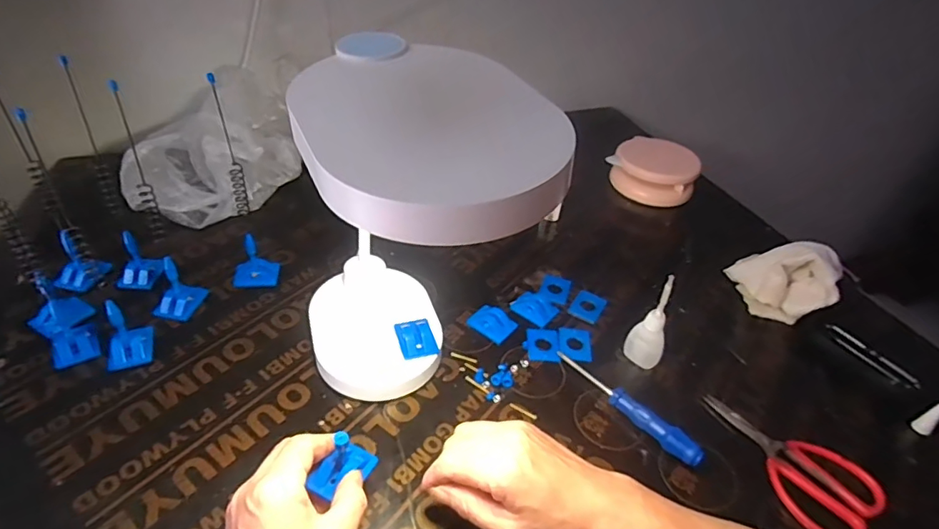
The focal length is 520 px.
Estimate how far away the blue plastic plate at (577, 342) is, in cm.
53.7
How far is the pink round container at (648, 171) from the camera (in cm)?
77.0
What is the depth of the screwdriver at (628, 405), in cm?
47.6
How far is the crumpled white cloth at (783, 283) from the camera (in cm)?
58.8
